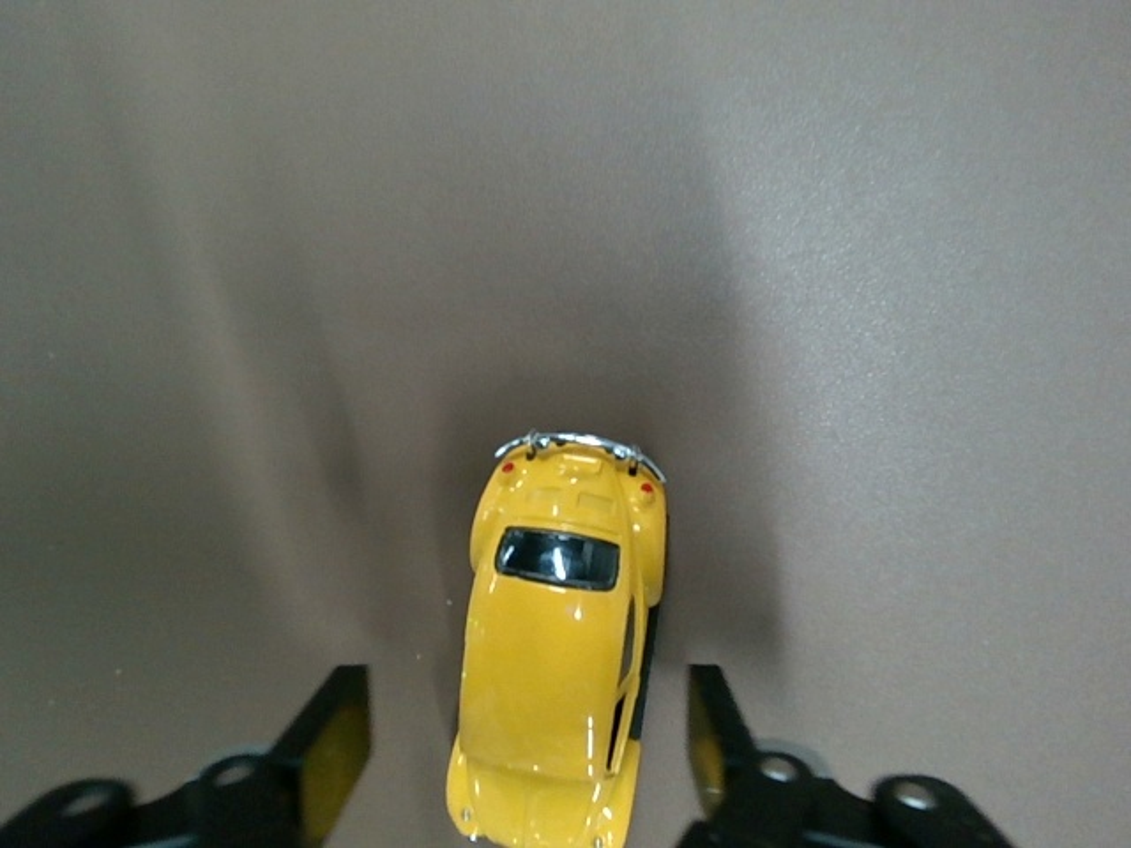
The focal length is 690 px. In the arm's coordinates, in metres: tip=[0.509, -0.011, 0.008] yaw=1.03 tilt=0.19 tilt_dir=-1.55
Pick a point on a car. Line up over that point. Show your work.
Car: at (557, 636)
Where the gripper would land: (528, 690)
Offset right in the image ≈ 0.010 m
Offset up in the image ≈ 0.024 m
Image right, in the arm's axes = (cos(yaw), sin(yaw)) = (cos(1.03), sin(1.03)) = (0.515, 0.857)
Image up, in the arm's axes = (-sin(yaw), cos(yaw)) = (-0.857, 0.515)
Move = offset right * image right + offset up * image up = 0.010 * (0.515, 0.857) + 0.024 * (-0.857, 0.515) = (-0.015, 0.021) m
Goal = tip + move = (0.509, -0.011) + (-0.015, 0.021) = (0.494, 0.010) m
Length of the move = sqrt((-0.015)^2 + 0.021^2) = 0.026 m
Lined up before the move (within 0.02 m)? 0.026 >= 0.02, so no
